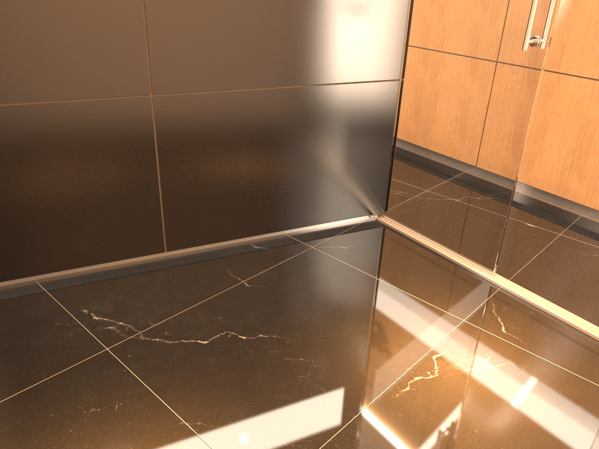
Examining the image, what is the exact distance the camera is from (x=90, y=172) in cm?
256

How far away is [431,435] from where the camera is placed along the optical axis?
74.9 inches

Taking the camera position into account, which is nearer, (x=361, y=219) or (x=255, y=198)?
(x=255, y=198)

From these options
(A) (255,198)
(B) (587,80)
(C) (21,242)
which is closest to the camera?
(C) (21,242)

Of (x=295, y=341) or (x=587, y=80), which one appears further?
(x=587, y=80)

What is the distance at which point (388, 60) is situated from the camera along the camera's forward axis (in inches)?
119

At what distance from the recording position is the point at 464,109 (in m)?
2.78

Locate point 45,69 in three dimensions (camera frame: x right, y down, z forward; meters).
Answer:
(-1.12, -0.68, 2.29)

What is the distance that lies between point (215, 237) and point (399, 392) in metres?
1.42

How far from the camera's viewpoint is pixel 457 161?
2899 mm

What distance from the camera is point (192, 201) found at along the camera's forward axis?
2859 millimetres

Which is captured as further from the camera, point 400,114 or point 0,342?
point 400,114

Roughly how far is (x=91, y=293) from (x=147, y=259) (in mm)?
398

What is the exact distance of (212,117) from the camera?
2.70m

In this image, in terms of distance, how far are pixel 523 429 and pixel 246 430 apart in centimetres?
104

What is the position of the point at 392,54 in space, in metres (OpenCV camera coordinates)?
(0.54, -0.99, 3.01)

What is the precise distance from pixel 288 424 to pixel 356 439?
254mm

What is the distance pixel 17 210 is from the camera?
2483 mm

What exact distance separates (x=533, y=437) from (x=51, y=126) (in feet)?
7.89

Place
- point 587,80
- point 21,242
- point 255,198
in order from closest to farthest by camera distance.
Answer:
point 21,242
point 255,198
point 587,80

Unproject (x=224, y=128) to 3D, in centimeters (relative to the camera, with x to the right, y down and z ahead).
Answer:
(-40, -51, 276)

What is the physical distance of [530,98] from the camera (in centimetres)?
247

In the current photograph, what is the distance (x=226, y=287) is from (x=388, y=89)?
1.51 metres
